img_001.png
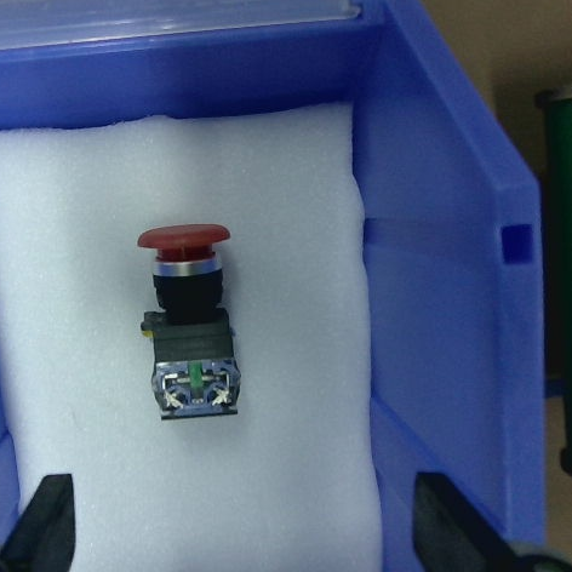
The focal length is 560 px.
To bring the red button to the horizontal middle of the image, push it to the right.
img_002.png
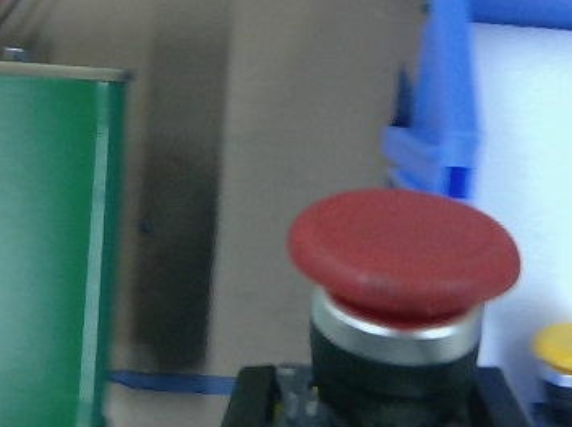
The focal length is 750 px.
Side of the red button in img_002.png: right.
